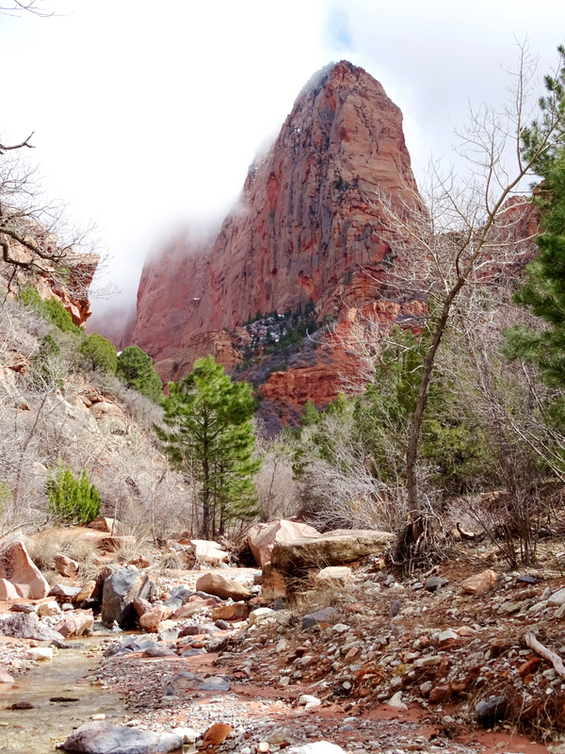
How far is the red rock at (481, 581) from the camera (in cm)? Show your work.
Opposite edges: (462, 590), (498, 575)
Physical size ≈ 39.8 cm
Apparent size = √((498 − 462)² + (590 − 575)²) = 39 px
Focal length ≈ 610 px
Distance = focal length × physical size / apparent size = 610 × 39.8 / 39 = 622.5 cm
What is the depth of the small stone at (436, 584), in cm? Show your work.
Opposite edges: (424, 589), (445, 579)
Physical size ≈ 25.7 cm
Apparent size = √((445 − 424)² + (589 − 579)²) = 23 px
Distance = focal length × physical size / apparent size = 610 × 25.7 / 23 = 681.6 cm
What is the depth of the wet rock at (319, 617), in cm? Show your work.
Opposite edges: (301, 623), (337, 611)
Physical size ≈ 42.0 cm
Apparent size = √((337 − 301)² + (623 − 611)²) = 38 px
Distance = focal length × physical size / apparent size = 610 × 42.0 / 38 = 674.2 cm
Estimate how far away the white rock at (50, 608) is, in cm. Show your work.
Opposite edges: (36, 611), (59, 607)
Physical size ≈ 38.0 cm
Apparent size = √((59 − 36)² + (611 − 607)²) = 23 px
Distance = focal length × physical size / apparent size = 610 × 38.0 / 23 = 1007.8 cm
